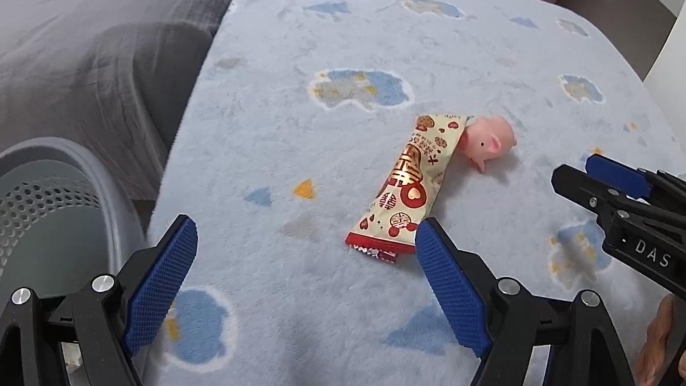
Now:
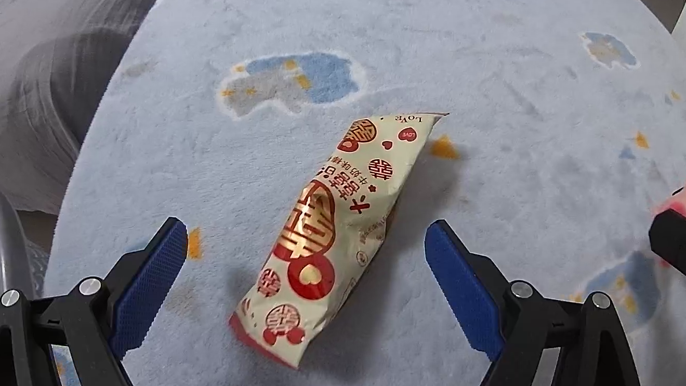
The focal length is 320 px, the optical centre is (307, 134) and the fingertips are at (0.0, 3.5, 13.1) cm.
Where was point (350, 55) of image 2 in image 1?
[401, 76]
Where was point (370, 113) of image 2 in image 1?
[423, 113]
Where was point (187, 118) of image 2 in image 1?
[287, 105]
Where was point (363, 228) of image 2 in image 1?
[432, 175]
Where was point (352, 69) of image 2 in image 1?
[403, 85]
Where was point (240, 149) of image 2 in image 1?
[334, 129]
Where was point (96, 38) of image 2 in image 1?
[179, 30]
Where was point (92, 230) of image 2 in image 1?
[209, 180]
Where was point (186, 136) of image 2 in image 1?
[289, 116]
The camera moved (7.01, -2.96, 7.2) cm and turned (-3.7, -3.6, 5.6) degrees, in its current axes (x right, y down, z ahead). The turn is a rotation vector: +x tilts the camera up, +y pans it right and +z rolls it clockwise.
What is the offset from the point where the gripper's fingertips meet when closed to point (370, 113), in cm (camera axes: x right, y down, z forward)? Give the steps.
In image 1: (423, 113)
Lens distortion: too large to triangulate
Depth ≈ 17.2 cm
Right of the camera = (x − centre x) × depth ÷ focal length = (370 − 307) × 17.2 ÷ 320 = 3.4 cm
Down from the camera = (y − centre y) × depth ÷ focal length = (113 − 134) × 17.2 ÷ 320 = -1.1 cm
Offset = (right, down, depth) − fingertips = (3.4, -1.1, 17.2) − (0.0, 3.5, 13.1) = (3.4, -4.6, 4.1) cm
Would closing now pinch that exact spot? no
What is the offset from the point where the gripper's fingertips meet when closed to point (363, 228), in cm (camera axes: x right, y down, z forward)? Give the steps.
In image 1: (432, 175)
Lens distortion: too large to triangulate
Depth ≈ 10.7 cm
Right of the camera ≈ 2.0 cm
Down from the camera ≈ 3.3 cm
Offset = (right, down, depth) − fingertips = (2.0, 3.3, 10.7) − (0.0, 3.5, 13.1) = (2.0, -0.2, -2.4) cm
Would closing now pinch that exact spot? yes
